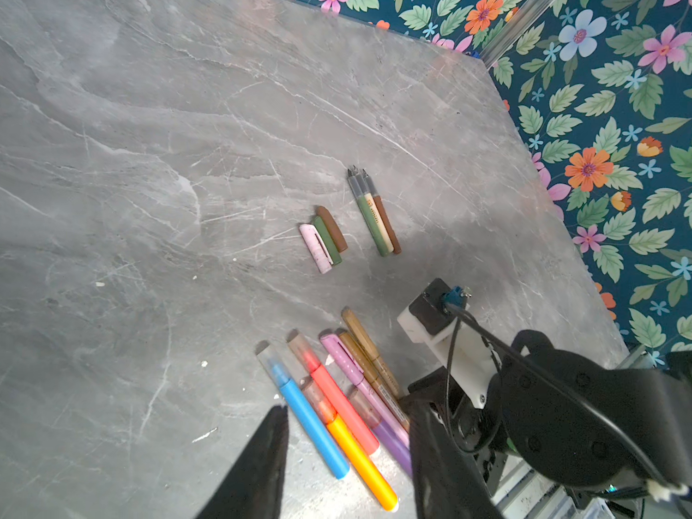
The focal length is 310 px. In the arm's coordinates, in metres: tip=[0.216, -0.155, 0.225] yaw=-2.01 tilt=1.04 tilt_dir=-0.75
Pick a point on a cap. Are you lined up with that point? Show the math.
Cap: pixel (312, 393)
Where the gripper would land if lowered vertically: (231, 427)
Offset right in the picture ~ 0.066 m
Offset up in the picture ~ 0.026 m
Picture right, in the arm's axes = (cos(yaw), sin(yaw)) = (cos(-2.01), sin(-2.01)) = (-0.425, -0.905)
Picture up, in the arm's axes = (-sin(yaw), cos(yaw)) = (0.905, -0.425)
Move = offset right * picture right + offset up * picture up = 0.066 * (-0.425, -0.905) + 0.026 * (0.905, -0.425) = (-0.005, -0.071) m
New position = tip + move = (0.216, -0.155) + (-0.005, -0.071) = (0.211, -0.226) m
Length of the move = sqrt((-0.005)**2 + (-0.071)**2) = 0.071 m
Lined up (within 0.02 m)? 0.071 >= 0.02, so no
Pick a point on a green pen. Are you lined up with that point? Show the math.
Green pen: pixel (352, 171)
Where the gripper would land if lowered vertically: (231, 427)
Offset right in the picture ~ 0.110 m
Offset up in the picture ~ 0.292 m
Picture right, in the arm's axes = (cos(yaw), sin(yaw)) = (cos(-2.01), sin(-2.01)) = (-0.425, -0.905)
Picture up, in the arm's axes = (-sin(yaw), cos(yaw)) = (0.905, -0.425)
Move = offset right * picture right + offset up * picture up = 0.110 * (-0.425, -0.905) + 0.292 * (0.905, -0.425) = (0.218, -0.224) m
New position = tip + move = (0.216, -0.155) + (0.218, -0.224) = (0.434, -0.379) m
Length of the move = sqrt(0.218**2 + (-0.224)**2) = 0.313 m
Lined up (within 0.02 m)? 0.313 >= 0.02, so no
